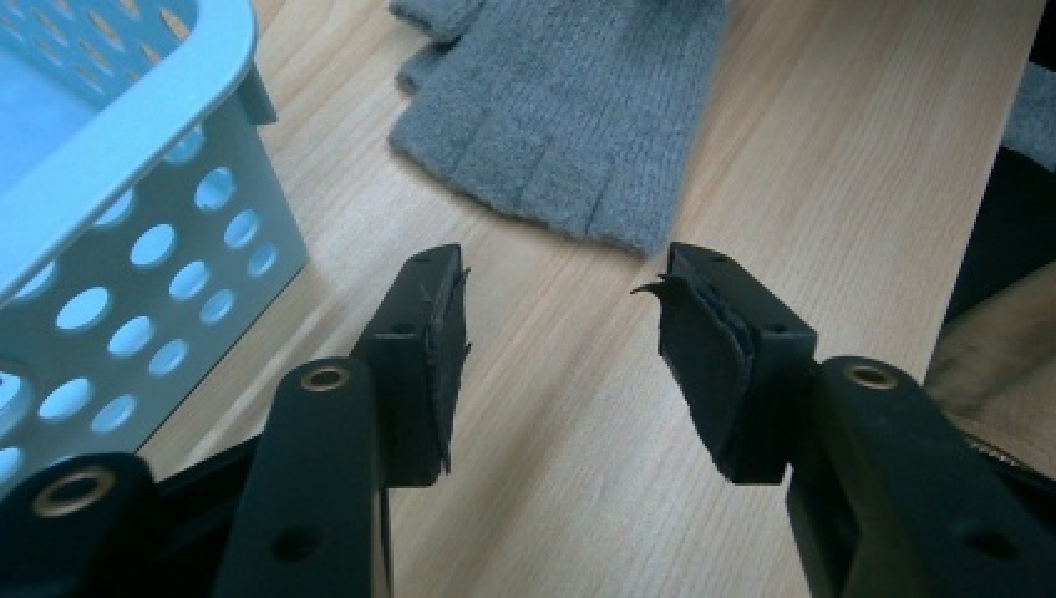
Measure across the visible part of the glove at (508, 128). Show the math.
Actual span ≈ 10.2 cm
Endpoints: (394, 128), (696, 128)
Span in the image = 696 - 394 = 302 px
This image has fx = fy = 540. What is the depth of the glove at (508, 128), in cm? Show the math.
Distance from the camera = focal length * actual span / span in the image = 540 * 10.2 / 302 = 18.2 cm
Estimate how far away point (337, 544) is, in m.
0.050
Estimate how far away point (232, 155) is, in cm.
10.4
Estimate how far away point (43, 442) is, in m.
0.102
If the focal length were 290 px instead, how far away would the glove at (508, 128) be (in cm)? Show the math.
Distance from the camera = focal length * actual span / span in the image = 290 * 10.2 / 302 = 9.8 cm
